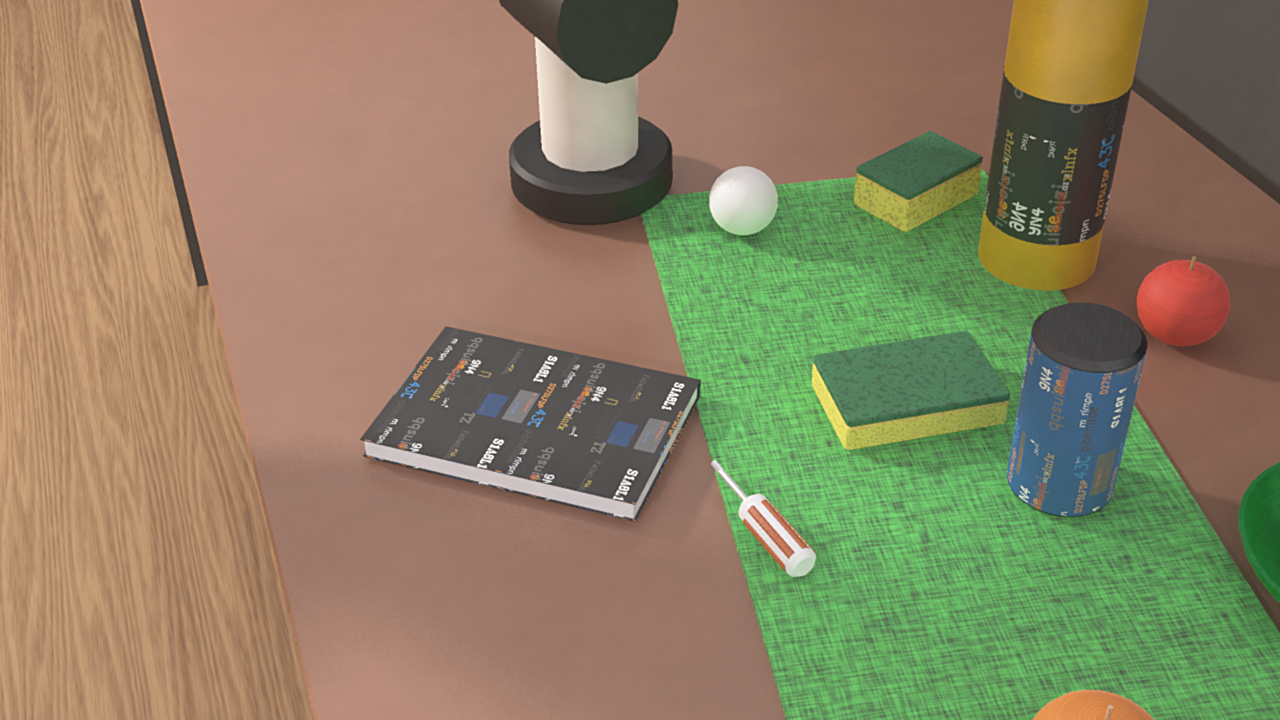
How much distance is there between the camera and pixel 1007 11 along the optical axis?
1.524 metres

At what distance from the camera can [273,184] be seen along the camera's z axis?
1289 millimetres

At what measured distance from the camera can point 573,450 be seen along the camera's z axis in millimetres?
991

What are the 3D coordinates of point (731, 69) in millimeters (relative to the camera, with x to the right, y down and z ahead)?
(85, -269, 1437)

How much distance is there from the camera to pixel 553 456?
987mm

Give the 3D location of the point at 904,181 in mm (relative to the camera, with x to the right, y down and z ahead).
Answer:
(205, -139, 1203)

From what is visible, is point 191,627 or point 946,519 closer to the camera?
point 946,519

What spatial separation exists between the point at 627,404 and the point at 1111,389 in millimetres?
311

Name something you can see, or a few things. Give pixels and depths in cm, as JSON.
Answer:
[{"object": "book", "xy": [535, 422], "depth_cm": 101.4}, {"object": "ball", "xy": [743, 200], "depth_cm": 117.6}]

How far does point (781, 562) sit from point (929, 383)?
0.184 metres

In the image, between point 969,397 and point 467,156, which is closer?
point 969,397

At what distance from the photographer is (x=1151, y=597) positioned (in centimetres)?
90.4

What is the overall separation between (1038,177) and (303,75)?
702mm

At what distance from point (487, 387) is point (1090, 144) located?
1.471 feet

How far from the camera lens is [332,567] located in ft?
3.077

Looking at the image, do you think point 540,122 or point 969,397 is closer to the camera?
point 969,397

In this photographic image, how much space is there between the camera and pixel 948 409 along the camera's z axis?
100.6cm

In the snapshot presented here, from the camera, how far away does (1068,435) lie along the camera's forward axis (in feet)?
2.999
